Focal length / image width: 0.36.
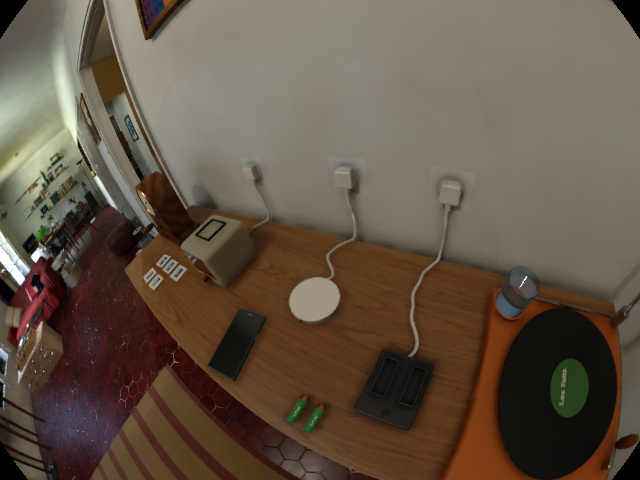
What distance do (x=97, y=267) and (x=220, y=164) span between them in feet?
11.464

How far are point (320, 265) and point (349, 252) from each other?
0.234 feet

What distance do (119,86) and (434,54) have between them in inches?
188.15

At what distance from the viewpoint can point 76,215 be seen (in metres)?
4.033

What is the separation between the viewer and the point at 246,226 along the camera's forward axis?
2.195ft

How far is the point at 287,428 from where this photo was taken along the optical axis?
261 millimetres

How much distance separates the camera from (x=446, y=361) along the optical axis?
0.942 ft

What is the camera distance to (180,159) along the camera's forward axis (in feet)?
2.402

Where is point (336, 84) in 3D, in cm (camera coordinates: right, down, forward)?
(2.7, -25.7, 31.5)

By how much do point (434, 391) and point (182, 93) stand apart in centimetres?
89.5

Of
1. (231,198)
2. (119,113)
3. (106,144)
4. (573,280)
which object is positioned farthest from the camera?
(119,113)

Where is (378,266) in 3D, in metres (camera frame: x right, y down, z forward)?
(0.122, 0.055, 0.460)

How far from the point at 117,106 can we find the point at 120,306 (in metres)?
4.229

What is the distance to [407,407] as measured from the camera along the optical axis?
239mm

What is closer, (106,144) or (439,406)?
(439,406)

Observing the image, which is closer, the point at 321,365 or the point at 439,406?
the point at 439,406

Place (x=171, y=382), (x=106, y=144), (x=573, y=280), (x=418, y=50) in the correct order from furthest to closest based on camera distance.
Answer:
(x=106, y=144)
(x=171, y=382)
(x=573, y=280)
(x=418, y=50)

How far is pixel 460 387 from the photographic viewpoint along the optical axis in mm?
249

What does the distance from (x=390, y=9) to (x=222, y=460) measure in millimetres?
1566

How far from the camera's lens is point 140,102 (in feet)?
1.984

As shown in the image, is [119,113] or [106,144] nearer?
[106,144]

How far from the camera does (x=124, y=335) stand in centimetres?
129.8

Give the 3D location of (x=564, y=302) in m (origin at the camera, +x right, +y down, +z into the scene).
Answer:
(0.509, 0.130, 0.262)
